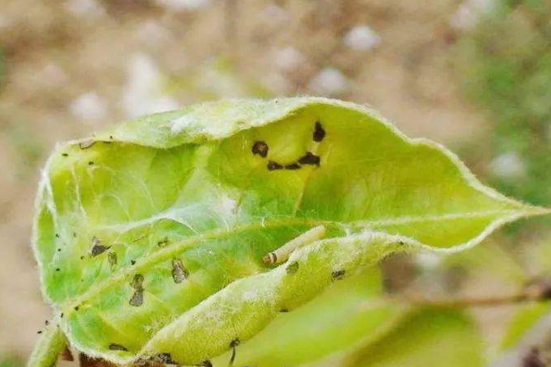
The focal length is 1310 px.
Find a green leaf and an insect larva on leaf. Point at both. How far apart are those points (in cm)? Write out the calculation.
Green leaf: at (236, 215), depth ~ 12.6 cm
Insect larva on leaf: at (294, 245), depth ~ 12.2 cm
Difference across the image ~ 0.6 cm
Depth difference = 12.6 - 12.2 = 0.4 cm
Distance = sqrt(difference across the image**2 + depth difference**2) = sqrt(0.6**2 + 0.4**2) = 0.7 cm
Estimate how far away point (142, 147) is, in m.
0.13
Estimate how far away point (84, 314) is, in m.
0.12
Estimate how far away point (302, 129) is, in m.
0.12
